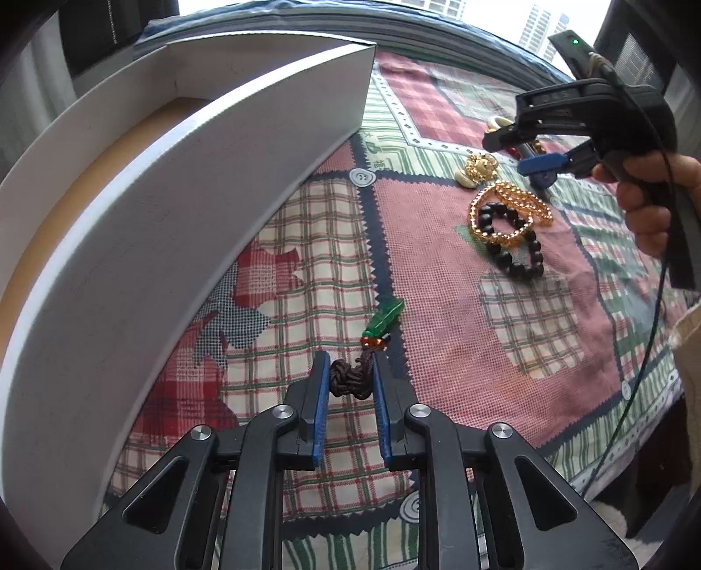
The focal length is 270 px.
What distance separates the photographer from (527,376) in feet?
0.492

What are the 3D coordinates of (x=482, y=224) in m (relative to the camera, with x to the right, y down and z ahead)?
(0.112, -0.055, 0.203)

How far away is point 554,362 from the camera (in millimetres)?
154

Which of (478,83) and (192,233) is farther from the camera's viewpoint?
(478,83)

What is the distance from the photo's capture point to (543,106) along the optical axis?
0.112 metres

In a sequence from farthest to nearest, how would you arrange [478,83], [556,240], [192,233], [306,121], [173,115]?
[478,83]
[173,115]
[556,240]
[306,121]
[192,233]

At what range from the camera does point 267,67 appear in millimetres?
206

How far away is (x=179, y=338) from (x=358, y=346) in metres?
0.109

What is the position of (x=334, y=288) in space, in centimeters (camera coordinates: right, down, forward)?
(-0.9, -0.1, 16.6)

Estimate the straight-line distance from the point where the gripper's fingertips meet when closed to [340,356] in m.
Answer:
0.017

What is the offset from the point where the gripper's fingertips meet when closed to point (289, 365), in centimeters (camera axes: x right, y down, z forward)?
(-3.2, 0.6, 1.1)

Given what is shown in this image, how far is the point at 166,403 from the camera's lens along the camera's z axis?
12.1 cm

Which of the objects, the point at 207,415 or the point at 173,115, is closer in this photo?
the point at 207,415

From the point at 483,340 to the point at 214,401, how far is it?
170 millimetres

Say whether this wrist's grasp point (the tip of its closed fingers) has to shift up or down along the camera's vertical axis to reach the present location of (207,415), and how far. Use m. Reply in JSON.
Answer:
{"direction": "down", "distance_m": 0.034}

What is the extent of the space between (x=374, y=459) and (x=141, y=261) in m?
0.145

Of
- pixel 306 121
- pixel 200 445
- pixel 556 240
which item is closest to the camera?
pixel 200 445

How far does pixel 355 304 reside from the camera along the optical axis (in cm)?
16.3

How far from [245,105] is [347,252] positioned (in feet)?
0.368

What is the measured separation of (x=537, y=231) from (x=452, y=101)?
273 millimetres

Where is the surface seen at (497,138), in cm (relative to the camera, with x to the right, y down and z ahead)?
(12.5, -12.8, 17.6)

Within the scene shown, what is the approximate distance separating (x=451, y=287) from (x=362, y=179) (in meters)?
0.114

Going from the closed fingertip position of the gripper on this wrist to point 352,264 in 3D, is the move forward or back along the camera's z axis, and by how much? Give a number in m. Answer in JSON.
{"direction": "forward", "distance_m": 0.045}

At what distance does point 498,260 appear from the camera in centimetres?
19.1

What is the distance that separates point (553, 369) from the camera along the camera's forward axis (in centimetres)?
15.0

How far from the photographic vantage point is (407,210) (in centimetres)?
20.4

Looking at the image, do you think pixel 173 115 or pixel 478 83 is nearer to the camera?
pixel 173 115
